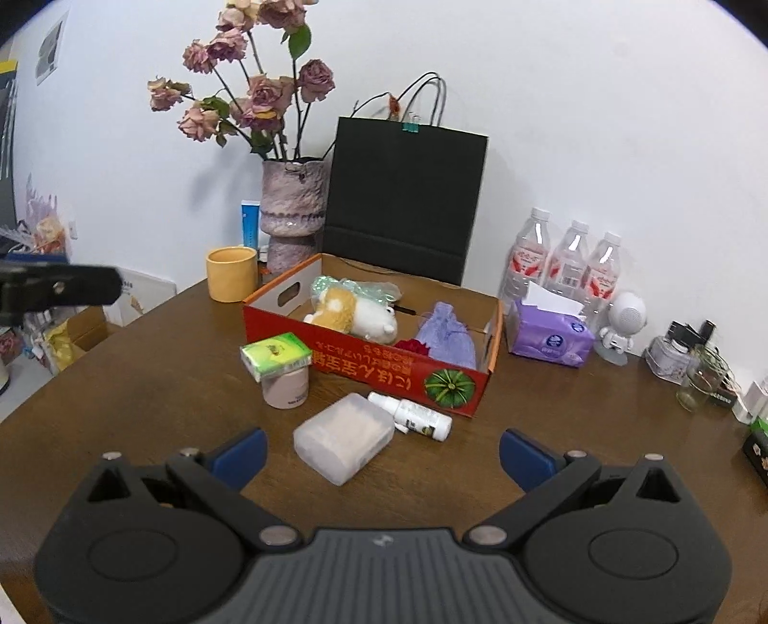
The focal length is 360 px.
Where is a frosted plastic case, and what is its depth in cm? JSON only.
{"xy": [343, 437], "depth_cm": 32.1}
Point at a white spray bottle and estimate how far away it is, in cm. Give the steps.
Position in the image: (413, 415)
Edge pixels: (371, 403), (449, 433)
Size in the image = sqrt((449 - 371)**2 + (433 - 403)**2) = 84 px
Physical size ~ 9.0 cm
Distance from the camera = focal length * physical size / size in the image = 360 * 9.0 / 84 = 38.6 cm
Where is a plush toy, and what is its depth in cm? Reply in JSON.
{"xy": [354, 314], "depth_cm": 49.6}
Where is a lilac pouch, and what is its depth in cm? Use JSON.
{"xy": [444, 333], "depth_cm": 54.0}
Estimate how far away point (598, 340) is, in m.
0.625
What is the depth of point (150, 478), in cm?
7.1
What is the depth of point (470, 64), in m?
0.483
